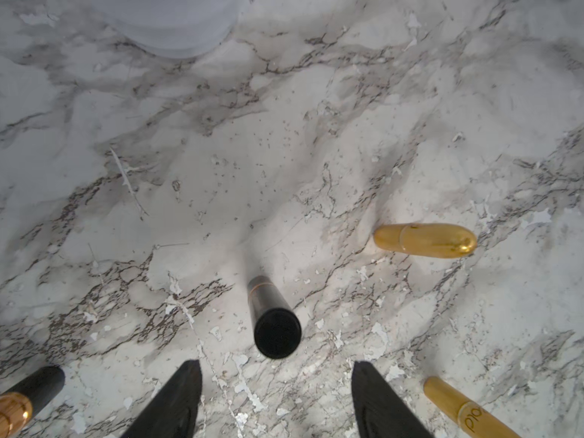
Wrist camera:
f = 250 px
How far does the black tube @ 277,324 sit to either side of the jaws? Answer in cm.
Roughly 0.1 cm to the right for the black tube @ 277,324.

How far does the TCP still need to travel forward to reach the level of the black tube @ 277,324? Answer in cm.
About 1.2 cm.

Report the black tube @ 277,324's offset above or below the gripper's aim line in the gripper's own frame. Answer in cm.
A correction of 1.0 cm up.

